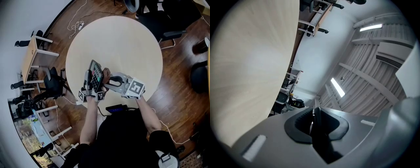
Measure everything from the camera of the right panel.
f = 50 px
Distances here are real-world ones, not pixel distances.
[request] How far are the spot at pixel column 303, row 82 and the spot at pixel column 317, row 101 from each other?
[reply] 6.3 feet
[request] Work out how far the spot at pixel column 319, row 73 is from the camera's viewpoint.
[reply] 10.6 feet
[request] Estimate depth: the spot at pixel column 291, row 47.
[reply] 1.4 feet
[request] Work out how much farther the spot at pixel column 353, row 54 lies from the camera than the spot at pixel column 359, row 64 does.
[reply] 1.3 feet
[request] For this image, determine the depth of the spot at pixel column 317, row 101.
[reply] 12.9 feet
